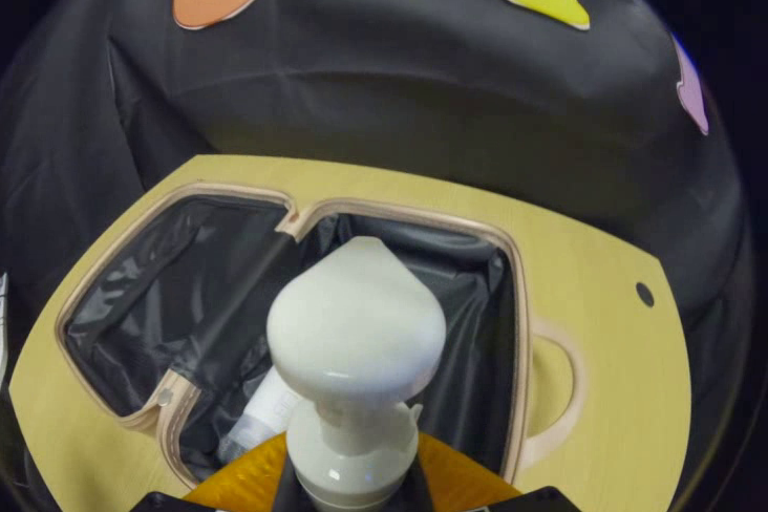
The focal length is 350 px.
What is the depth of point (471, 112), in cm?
46.3
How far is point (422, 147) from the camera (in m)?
0.525
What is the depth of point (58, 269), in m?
0.648
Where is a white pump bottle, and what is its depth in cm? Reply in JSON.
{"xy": [354, 334], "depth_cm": 7.0}
